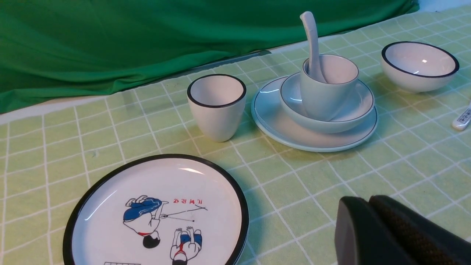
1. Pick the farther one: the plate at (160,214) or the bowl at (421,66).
the bowl
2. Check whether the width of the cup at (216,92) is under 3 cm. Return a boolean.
false
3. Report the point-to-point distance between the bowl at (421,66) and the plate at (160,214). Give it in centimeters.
47.2 cm
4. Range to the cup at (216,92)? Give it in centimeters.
45.3 cm
